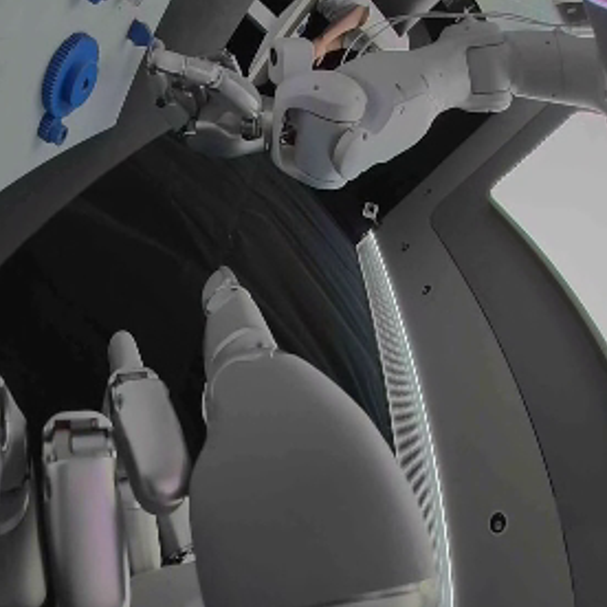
**Can you measure the point at (x=396, y=240) to the point at (x=407, y=179) (m)? Number only.**
0.63

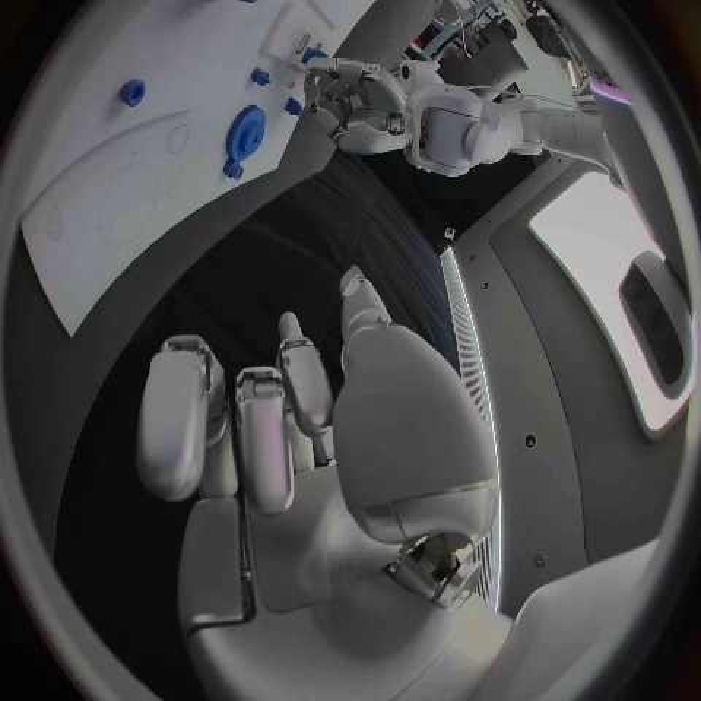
**Can you measure the point at (x=414, y=175) to the point at (x=501, y=316) (m)? Number only.**
1.93

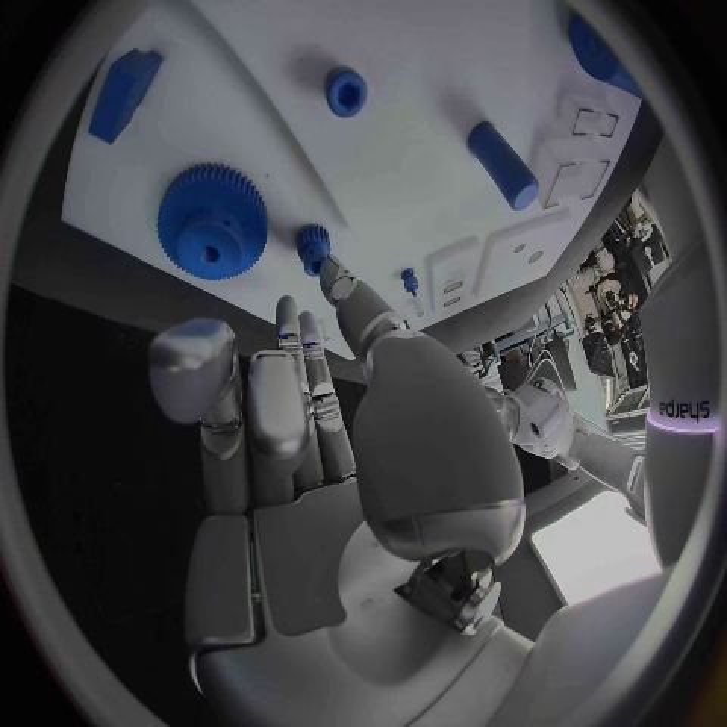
**Can you measure the point at (x=441, y=184) to the point at (x=261, y=179) (m)? Number only.**
0.10

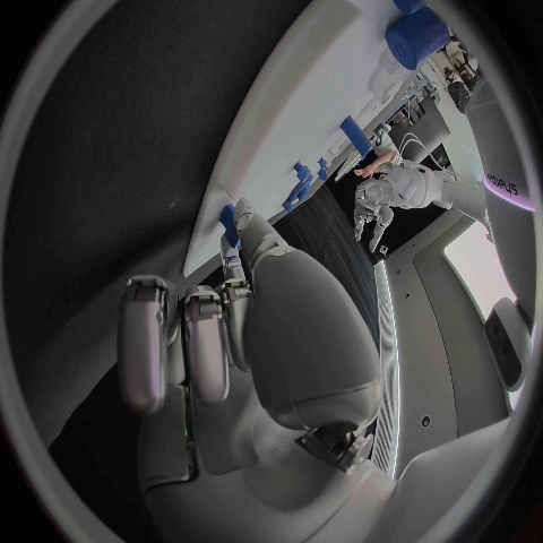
**Can you measure the point at (x=282, y=149) to the point at (x=307, y=151) (m)? Number only.**
0.05

